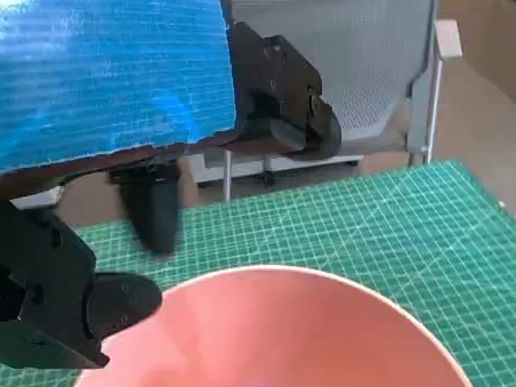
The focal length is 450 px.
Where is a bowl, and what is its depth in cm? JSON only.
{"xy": [248, 349], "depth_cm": 28.6}
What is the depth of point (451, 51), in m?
0.942
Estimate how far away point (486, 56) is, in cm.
232.6
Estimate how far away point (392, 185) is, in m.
0.468
